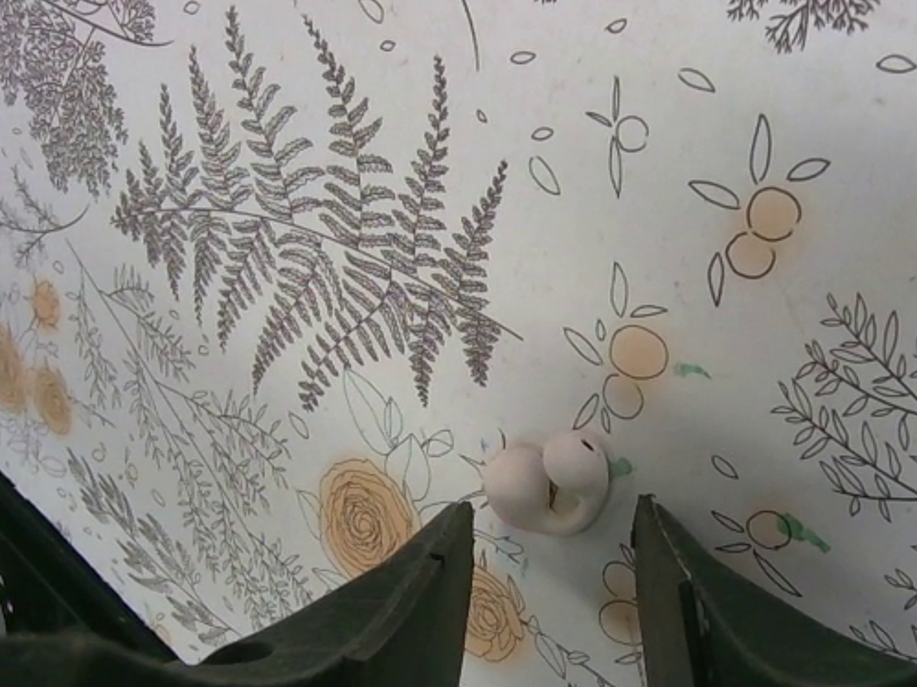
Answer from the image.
- Where along the depth axis is the white earbuds seen at x=548, y=478, counting from the camera?
- About 6in
